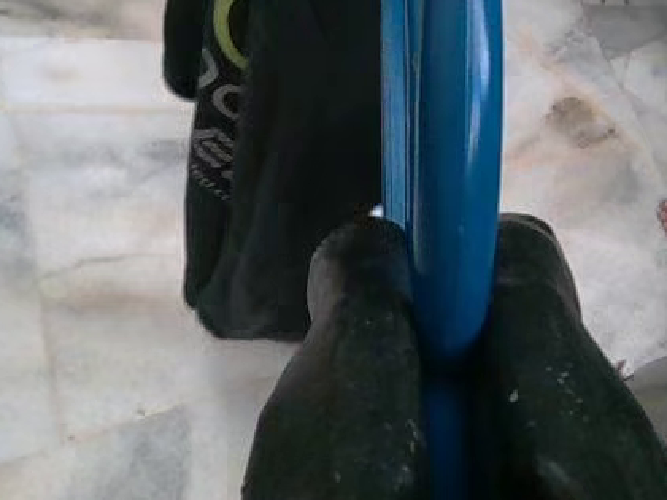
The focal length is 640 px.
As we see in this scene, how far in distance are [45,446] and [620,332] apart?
744 millimetres

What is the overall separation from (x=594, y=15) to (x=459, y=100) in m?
1.172

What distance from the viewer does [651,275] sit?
921 mm

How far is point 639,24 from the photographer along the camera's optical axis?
1.082 m

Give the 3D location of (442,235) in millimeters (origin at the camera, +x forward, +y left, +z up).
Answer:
(66, -11, 1)

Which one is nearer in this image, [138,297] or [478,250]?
[478,250]

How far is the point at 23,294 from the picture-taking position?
0.773 m

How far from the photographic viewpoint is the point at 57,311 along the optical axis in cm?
77.2

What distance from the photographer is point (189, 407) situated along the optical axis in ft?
2.474

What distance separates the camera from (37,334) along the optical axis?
75.9 cm

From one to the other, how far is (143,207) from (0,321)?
20.9 cm

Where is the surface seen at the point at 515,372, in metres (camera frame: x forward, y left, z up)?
(0.062, -0.018, -0.012)

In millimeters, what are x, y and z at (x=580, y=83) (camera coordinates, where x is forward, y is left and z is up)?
(1018, -408, 275)

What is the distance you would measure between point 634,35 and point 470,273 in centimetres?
119.1

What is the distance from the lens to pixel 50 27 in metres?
0.912

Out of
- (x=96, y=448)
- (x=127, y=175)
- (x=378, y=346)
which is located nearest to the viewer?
(x=378, y=346)

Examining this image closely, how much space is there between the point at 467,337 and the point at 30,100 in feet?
3.036

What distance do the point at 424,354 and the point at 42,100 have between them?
3.014 ft

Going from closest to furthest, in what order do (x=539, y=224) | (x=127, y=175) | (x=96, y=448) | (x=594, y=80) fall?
1. (x=539, y=224)
2. (x=96, y=448)
3. (x=127, y=175)
4. (x=594, y=80)

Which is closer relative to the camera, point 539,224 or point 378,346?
point 378,346

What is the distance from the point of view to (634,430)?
0.060 metres

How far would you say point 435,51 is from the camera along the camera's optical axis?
0.213ft

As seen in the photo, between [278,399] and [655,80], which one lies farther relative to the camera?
[655,80]
